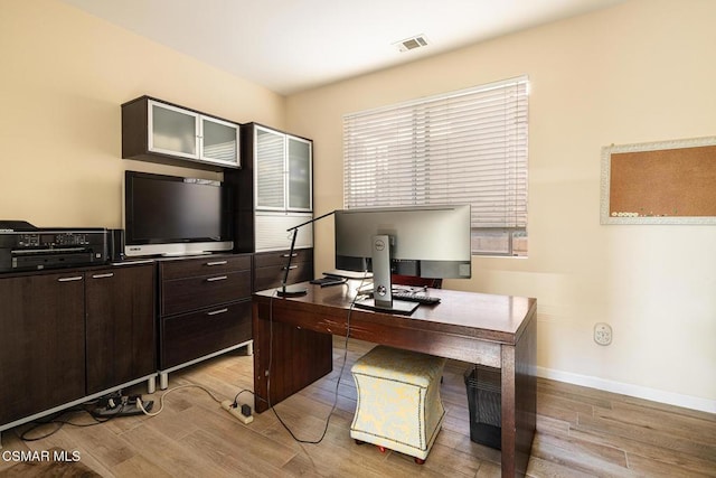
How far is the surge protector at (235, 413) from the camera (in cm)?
210.7
